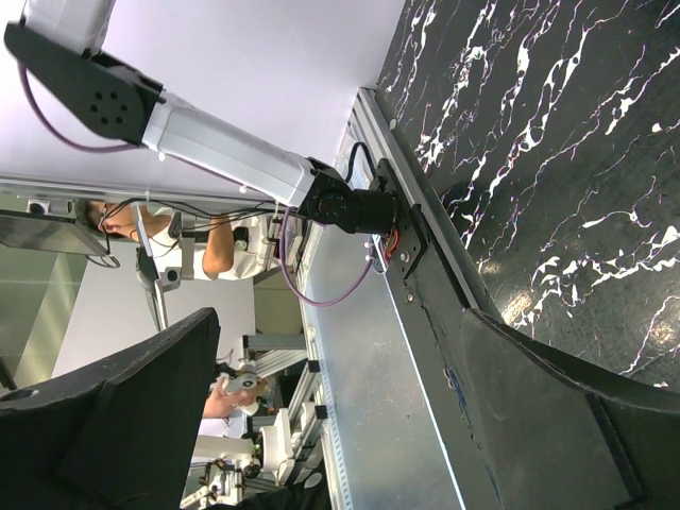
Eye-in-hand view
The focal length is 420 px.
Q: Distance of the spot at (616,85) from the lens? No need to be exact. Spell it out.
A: two hundred ninety-four millimetres
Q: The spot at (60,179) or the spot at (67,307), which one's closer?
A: the spot at (60,179)
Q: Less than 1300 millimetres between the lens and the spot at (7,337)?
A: no
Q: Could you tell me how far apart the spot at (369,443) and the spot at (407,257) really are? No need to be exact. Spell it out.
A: three hundred fifteen millimetres
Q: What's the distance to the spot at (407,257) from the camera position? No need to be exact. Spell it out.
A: five hundred forty-eight millimetres
